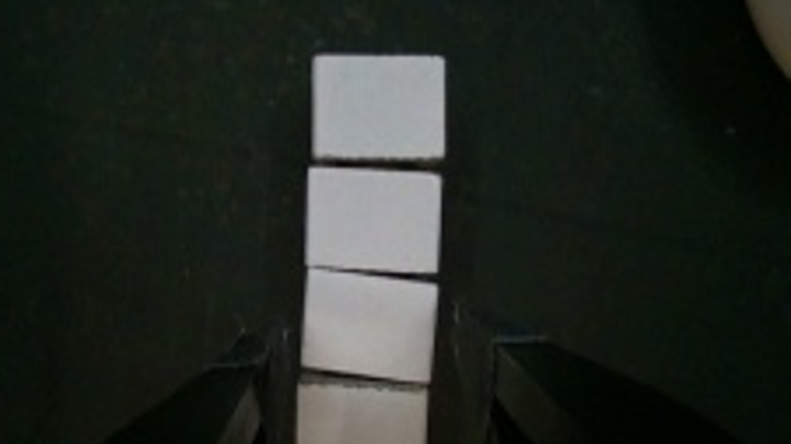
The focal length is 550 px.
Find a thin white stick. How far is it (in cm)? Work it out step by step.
Location: (372, 263)
Opposite edges: (306, 222), (439, 222)
Size in pixels = 439 - 306 = 133 px
True size ≈ 3.7 cm
Depth = focal length · true size / size in pixels = 550 · 3.7 / 133 = 15.3 cm
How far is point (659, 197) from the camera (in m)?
0.182
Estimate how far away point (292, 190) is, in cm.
18.8
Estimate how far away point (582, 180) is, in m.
0.184
